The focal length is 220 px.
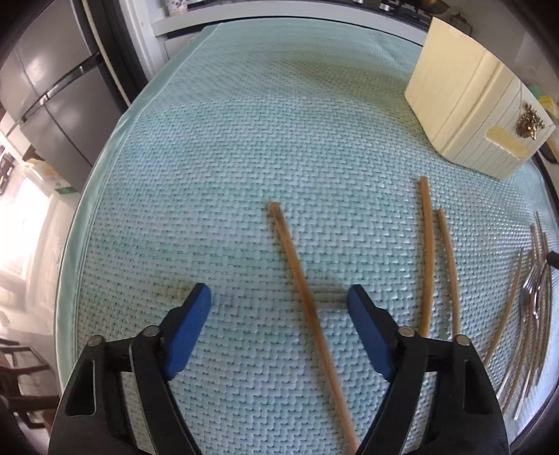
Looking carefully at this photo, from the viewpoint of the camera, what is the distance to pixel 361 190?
0.147 meters

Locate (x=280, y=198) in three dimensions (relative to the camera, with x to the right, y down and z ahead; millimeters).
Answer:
(1, -23, 144)

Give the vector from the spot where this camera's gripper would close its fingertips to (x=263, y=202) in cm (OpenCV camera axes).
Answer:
(-1.0, -5.4, 1.2)

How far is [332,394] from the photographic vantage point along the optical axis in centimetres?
9.7

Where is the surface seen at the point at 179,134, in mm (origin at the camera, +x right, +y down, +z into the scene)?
(-91, -90, 170)

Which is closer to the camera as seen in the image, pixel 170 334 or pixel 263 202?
pixel 170 334

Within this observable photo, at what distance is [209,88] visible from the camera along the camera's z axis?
199 mm

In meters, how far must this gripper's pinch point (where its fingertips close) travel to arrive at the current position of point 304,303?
0.021

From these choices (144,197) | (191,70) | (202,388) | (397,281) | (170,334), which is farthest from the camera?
(191,70)

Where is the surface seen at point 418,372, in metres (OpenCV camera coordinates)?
(0.046, 0.046, 0.050)

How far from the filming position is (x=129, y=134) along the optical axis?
175 millimetres

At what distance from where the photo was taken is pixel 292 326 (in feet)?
0.373

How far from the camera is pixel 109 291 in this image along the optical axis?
0.117 metres

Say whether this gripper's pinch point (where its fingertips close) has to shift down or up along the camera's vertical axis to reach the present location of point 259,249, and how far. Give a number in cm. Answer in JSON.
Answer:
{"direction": "up", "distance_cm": 2.5}

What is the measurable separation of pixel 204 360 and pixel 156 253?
0.248 feet

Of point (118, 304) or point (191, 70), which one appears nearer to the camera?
point (118, 304)

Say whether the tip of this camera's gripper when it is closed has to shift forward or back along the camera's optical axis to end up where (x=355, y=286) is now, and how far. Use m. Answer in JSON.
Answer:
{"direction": "back", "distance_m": 0.022}

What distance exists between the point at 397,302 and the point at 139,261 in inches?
6.75

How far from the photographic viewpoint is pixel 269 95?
18.9 cm

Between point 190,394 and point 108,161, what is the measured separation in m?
0.218

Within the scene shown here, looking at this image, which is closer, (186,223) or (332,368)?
(332,368)

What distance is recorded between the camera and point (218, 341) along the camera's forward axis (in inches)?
4.33

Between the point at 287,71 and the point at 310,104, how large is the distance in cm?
7.8

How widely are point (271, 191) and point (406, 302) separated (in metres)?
0.116

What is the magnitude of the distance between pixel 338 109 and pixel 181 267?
0.630 ft

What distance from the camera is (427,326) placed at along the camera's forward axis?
0.107 m

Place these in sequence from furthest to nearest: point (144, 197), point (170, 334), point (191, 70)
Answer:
point (191, 70)
point (144, 197)
point (170, 334)
